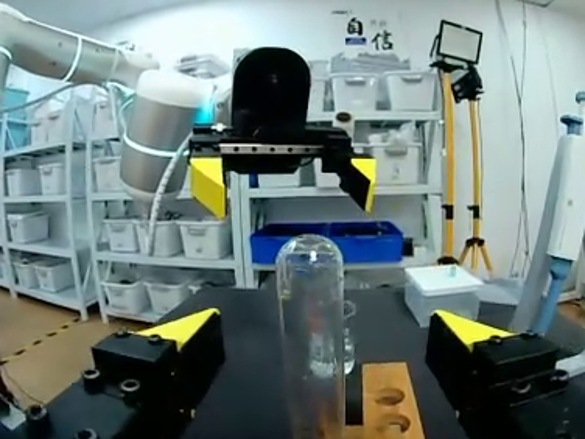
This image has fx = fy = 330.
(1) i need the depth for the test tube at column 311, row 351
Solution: 9.4 centimetres.
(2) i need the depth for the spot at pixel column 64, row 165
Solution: 208.0 centimetres.
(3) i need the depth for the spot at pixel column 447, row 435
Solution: 22.5 centimetres.
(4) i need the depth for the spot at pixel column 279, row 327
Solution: 51.3 centimetres.
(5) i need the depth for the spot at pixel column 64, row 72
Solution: 49.1 centimetres.
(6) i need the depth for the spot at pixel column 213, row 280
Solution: 221.1 centimetres.
